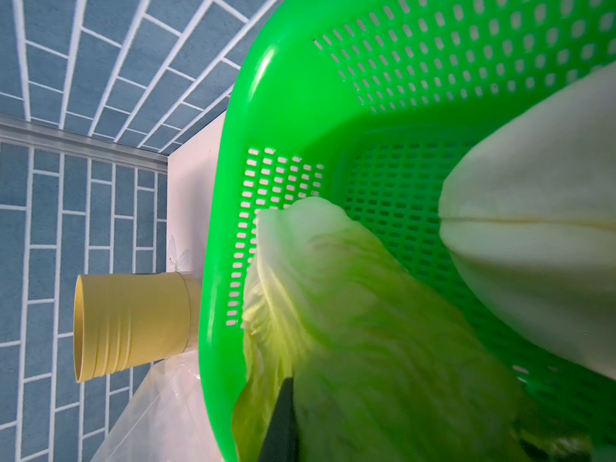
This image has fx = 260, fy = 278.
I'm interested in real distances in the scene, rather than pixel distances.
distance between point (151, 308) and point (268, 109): 0.261 metres.
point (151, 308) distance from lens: 0.299 metres.
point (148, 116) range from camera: 0.430 metres.
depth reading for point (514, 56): 0.125 metres.
